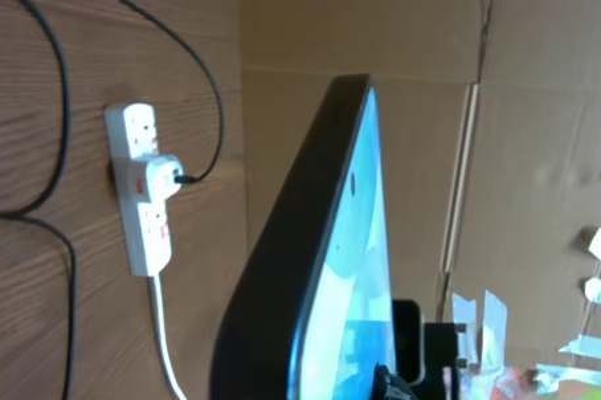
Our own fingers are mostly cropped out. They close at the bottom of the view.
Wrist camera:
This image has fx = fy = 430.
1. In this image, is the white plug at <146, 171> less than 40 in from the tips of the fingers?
Yes.
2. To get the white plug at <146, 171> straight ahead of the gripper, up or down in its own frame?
Down.
